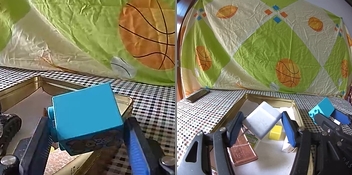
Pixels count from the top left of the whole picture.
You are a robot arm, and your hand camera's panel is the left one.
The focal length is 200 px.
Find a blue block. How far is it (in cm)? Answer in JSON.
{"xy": [86, 116], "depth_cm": 11.1}
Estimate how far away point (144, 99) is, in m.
0.403
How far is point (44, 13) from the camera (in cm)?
49.6
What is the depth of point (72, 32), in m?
0.485
